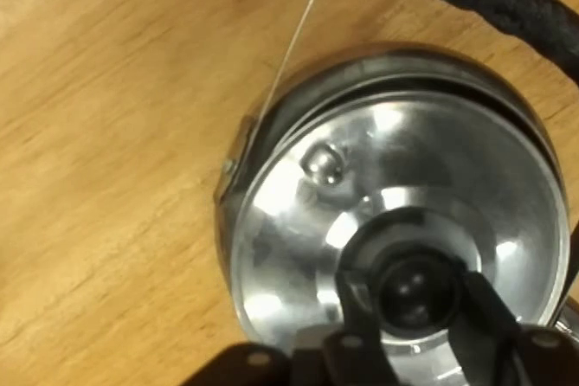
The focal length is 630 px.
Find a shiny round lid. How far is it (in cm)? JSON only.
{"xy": [408, 170], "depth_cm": 16.5}
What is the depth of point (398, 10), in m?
0.239
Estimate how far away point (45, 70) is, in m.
0.234
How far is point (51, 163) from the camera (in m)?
0.243
